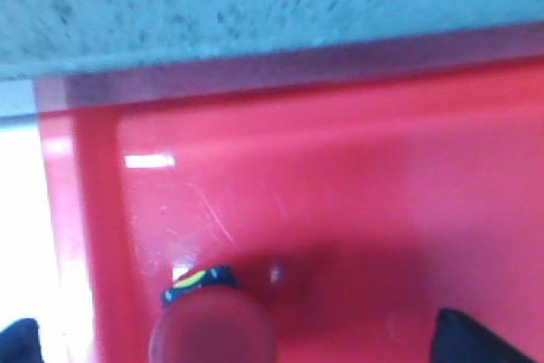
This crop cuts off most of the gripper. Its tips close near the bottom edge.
Query: Project the fingertip-to-red tray at x=367, y=207 vector onto the approach axis: how long is it?
(a) 0.064 meters
(b) 0.199 meters
(c) 0.136 meters
(d) 0.093 meters
Result: c
Query: Please say whether the red tray at x=367, y=207 lies to the right of the robot's hand.
(a) No
(b) Yes
Result: b
